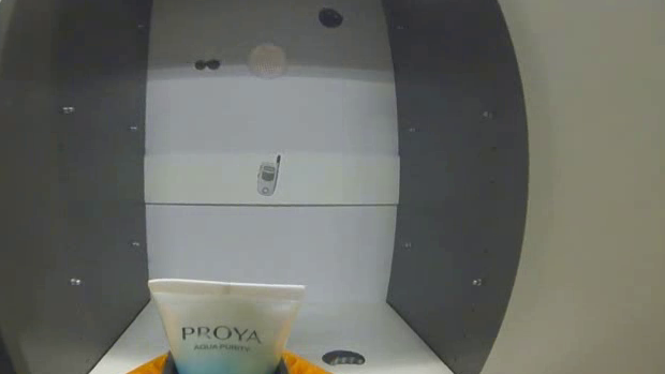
### Which is at a greater distance from the camera, the tube at (227, 354) or the pale back panel at (270, 117)?
The pale back panel.

### Quick one: the spot at (508, 179) or the spot at (220, 34), which is farther out from the camera?
The spot at (220, 34).

### Nearer to camera: the spot at (358, 212), or the spot at (424, 87)?
The spot at (424, 87).

### Out of the spot at (297, 280) and the spot at (138, 227), which one is the farther away?
The spot at (297, 280).

### Give the depth of the spot at (228, 95) relative to the camera. Round it.
17 inches.

